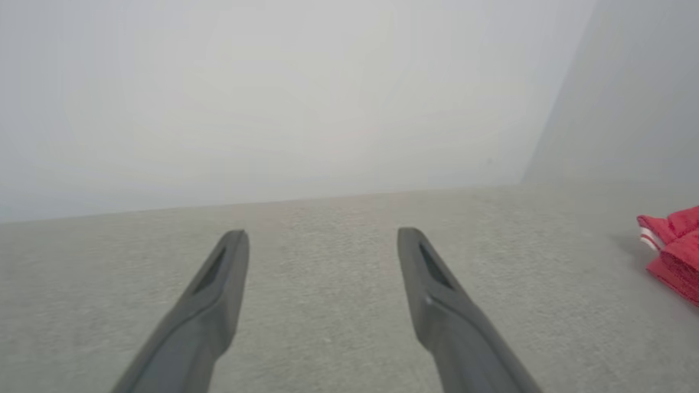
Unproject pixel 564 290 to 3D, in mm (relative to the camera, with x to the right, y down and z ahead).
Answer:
(160, 71, 293)

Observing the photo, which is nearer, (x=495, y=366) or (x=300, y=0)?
(x=495, y=366)

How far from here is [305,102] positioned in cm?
50.2

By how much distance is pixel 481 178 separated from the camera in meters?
0.711

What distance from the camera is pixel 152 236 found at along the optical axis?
28.9cm

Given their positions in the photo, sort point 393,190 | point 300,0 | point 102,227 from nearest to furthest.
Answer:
point 102,227, point 300,0, point 393,190

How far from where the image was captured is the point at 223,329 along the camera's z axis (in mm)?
79

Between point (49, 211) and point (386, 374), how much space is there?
0.468 metres

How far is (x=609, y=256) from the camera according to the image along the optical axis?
0.347 meters

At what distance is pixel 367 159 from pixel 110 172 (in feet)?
1.171

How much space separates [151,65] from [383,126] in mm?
324

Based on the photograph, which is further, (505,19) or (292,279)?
(505,19)

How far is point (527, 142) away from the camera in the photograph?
0.707 meters

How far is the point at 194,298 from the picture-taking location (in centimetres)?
7.7

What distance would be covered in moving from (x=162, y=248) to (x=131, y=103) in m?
0.236

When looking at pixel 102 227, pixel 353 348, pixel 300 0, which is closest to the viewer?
pixel 353 348

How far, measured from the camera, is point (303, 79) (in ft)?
1.589

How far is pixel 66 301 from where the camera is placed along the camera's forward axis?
0.725 ft

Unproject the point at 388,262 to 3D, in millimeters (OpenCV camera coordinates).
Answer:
(29, 51, 293)

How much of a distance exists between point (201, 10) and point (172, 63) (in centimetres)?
6.9

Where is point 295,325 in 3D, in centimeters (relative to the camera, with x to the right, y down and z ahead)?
(-3.3, 7.8, 22.9)

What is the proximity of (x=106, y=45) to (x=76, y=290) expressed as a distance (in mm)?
283
